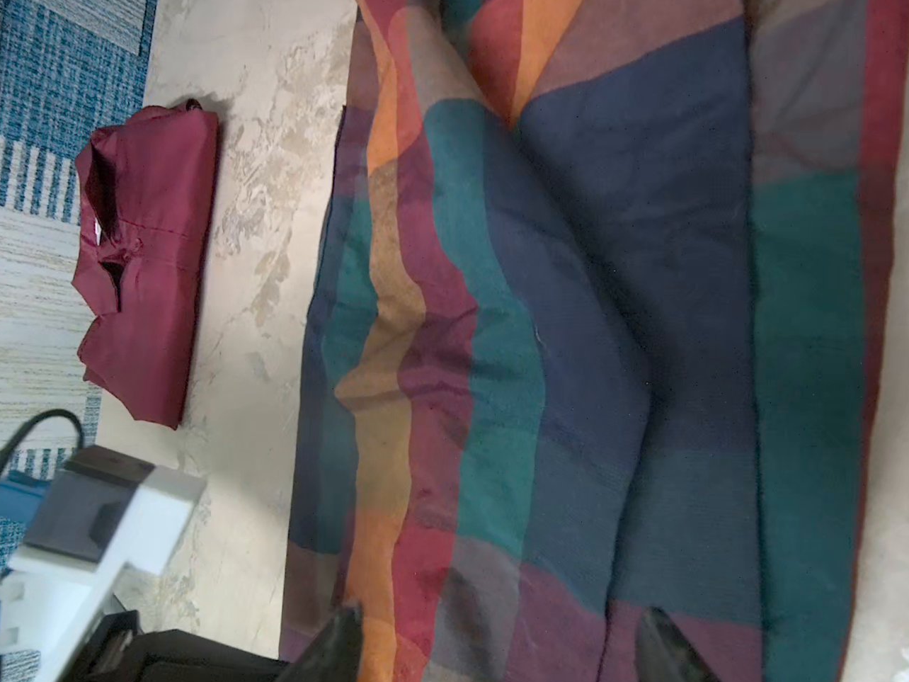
Q1. Question for the scene: gripper goes 20 cm ahead in its facing direction — is the maroon shirt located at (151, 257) still beyond it? Yes or no?
A1. Yes.

Q2. Tell me which way, left or right, the TCP should go for the maroon shirt.
A2. For the maroon shirt, it's left.

